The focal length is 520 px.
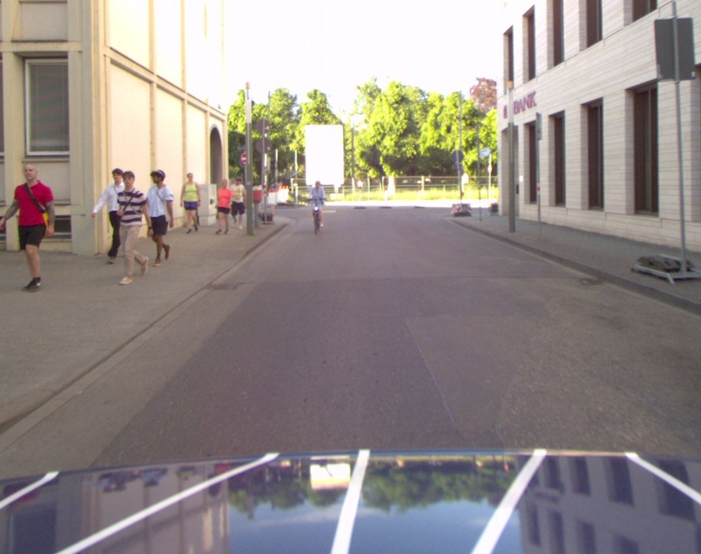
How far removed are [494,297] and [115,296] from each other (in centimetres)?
573

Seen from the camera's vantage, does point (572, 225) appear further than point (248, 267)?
Yes

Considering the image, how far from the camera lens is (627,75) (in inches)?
453

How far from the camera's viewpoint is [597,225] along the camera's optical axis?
13.7 metres

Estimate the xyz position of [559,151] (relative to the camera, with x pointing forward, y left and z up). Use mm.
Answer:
(16417, -6902, 4137)

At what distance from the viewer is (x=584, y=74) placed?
13597 mm

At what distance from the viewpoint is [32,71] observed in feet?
35.8

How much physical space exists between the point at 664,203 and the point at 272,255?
28.8ft

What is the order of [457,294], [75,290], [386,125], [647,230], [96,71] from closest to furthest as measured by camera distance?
[457,294]
[75,290]
[96,71]
[647,230]
[386,125]

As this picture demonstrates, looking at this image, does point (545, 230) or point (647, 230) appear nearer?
point (647, 230)

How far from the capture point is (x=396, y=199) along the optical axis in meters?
40.7

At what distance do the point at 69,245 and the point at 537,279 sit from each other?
9115mm

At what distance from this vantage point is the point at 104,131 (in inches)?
419

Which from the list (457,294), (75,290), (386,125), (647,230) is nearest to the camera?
(457,294)

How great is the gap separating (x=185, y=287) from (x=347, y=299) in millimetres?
3076

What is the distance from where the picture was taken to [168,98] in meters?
14.6

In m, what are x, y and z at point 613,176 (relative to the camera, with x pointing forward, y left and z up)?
(12.54, -6.61, 2.50)

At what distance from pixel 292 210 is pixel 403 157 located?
21124 millimetres

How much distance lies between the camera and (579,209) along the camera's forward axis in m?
14.7

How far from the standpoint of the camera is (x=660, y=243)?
1096 centimetres

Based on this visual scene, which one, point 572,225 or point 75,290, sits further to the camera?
point 572,225

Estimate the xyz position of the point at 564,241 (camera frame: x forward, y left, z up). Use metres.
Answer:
(13.20, -5.55, 0.95)

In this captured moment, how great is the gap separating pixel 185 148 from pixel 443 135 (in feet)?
116
